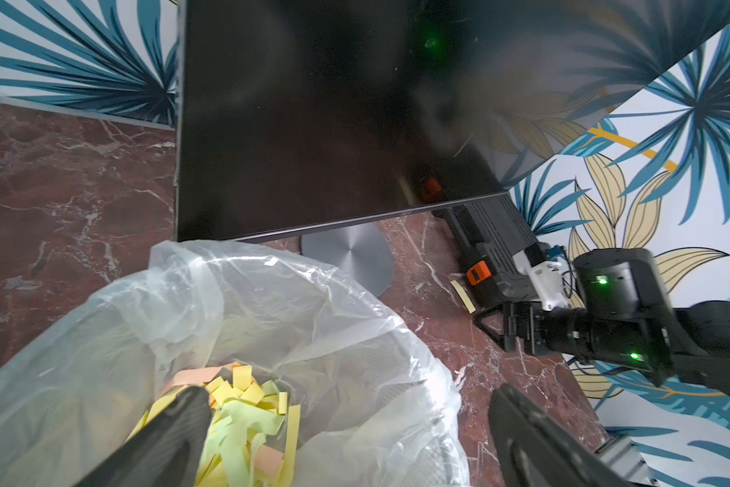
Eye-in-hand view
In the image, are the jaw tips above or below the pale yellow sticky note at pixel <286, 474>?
above
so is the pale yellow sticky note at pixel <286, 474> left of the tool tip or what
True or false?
true
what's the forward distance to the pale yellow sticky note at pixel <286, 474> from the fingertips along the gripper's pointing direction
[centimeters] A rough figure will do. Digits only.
9
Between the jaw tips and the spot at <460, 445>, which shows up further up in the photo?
the jaw tips
